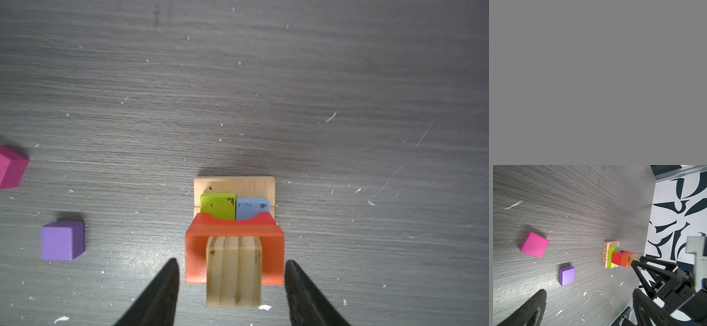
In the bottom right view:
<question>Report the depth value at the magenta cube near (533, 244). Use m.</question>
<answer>0.135 m</answer>
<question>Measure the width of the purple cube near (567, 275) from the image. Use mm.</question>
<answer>32 mm</answer>
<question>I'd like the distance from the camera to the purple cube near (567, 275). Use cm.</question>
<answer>18.3 cm</answer>
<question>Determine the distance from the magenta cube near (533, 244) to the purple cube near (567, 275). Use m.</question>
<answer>0.085 m</answer>
